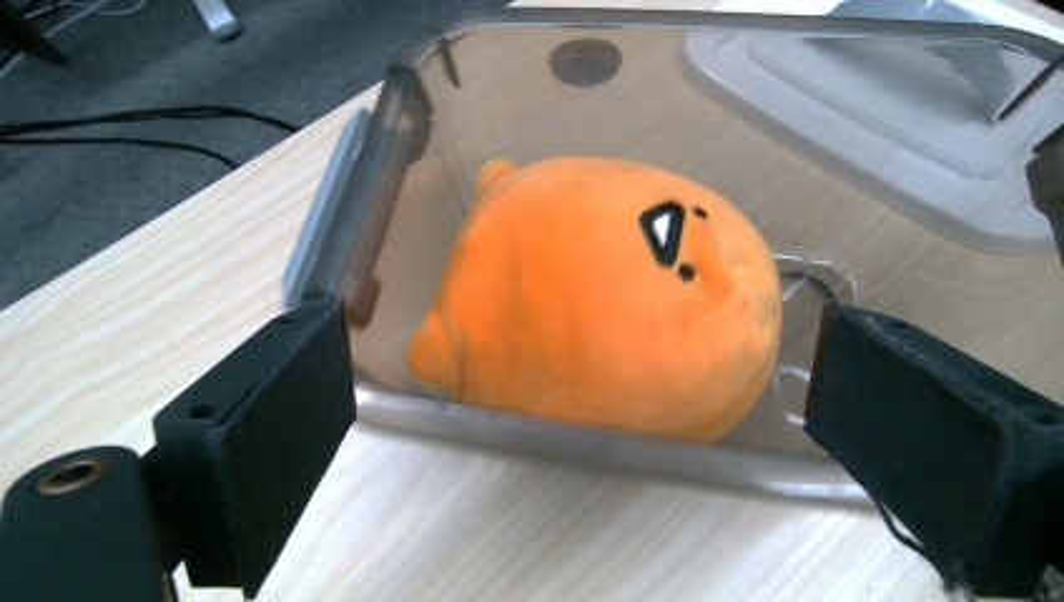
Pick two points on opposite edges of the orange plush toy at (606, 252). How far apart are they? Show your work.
Actual size ≈ 9.4 cm
Endpoints: (581, 423), (621, 160)
Size in pixels = √((621 - 581)² + (423 - 160)²) = 266 px
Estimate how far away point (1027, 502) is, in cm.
6.1
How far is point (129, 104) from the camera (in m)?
1.318
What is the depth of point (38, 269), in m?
1.118
